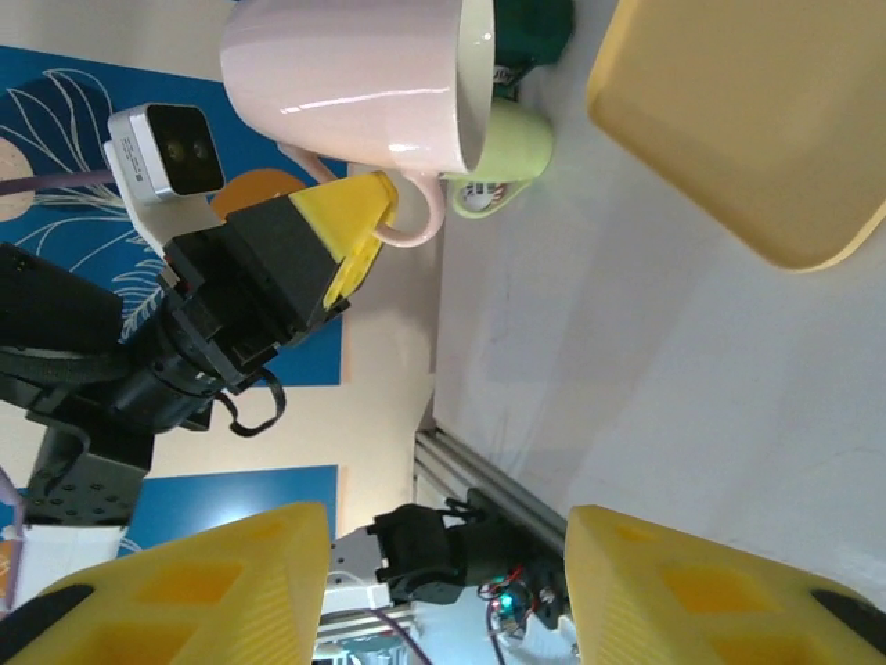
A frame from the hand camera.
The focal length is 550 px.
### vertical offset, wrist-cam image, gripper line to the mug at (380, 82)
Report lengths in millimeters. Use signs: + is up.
65

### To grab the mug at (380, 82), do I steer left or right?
left

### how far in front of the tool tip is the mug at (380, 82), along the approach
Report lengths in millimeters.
154

